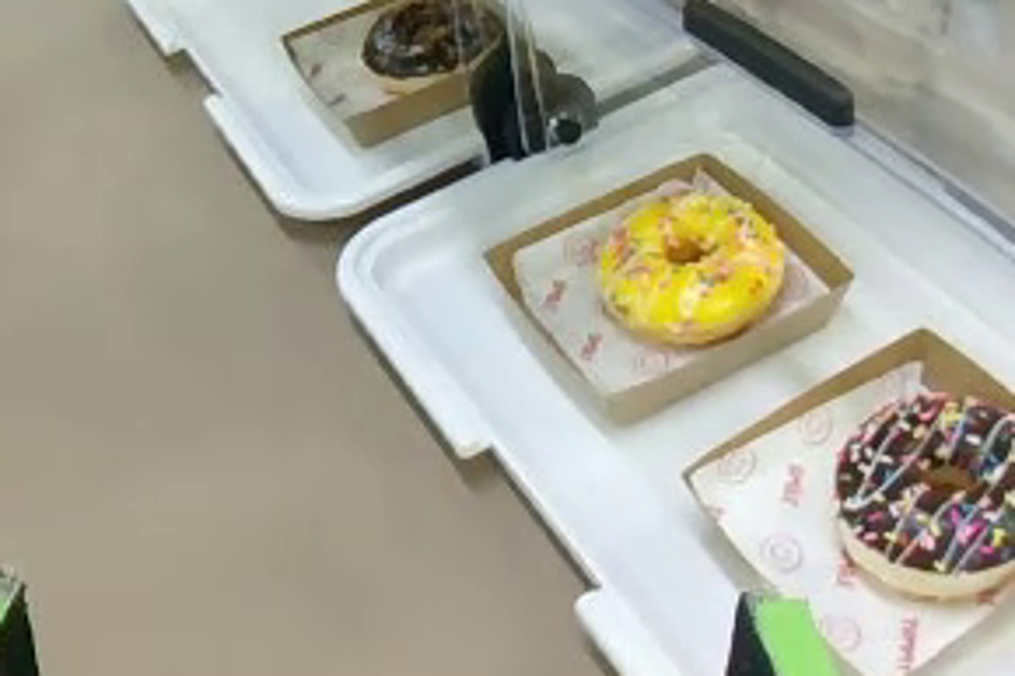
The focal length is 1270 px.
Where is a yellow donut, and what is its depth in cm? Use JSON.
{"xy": [691, 271], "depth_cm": 60.3}
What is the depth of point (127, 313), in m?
0.748
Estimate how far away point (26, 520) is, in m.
0.641
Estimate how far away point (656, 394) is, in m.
0.574
